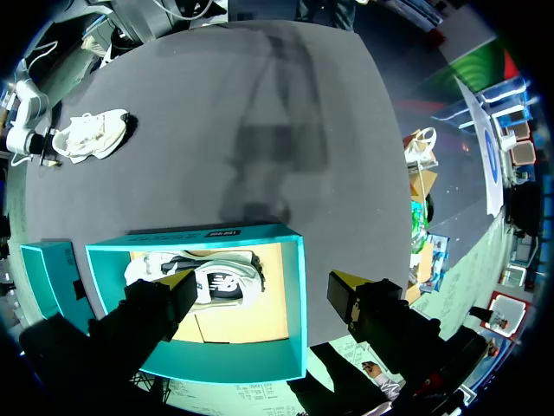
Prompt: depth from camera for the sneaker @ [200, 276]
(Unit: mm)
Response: It's roughly 264 mm from the lens.

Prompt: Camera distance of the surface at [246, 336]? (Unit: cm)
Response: About 35.5 cm from the camera.

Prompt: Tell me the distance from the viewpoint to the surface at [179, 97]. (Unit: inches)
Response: Roughly 13.3 in.

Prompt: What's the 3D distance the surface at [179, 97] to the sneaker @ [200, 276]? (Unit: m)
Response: About 0.389 m apart.

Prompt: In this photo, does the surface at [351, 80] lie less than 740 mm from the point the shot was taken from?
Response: yes

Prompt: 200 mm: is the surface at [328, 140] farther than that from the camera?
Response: yes

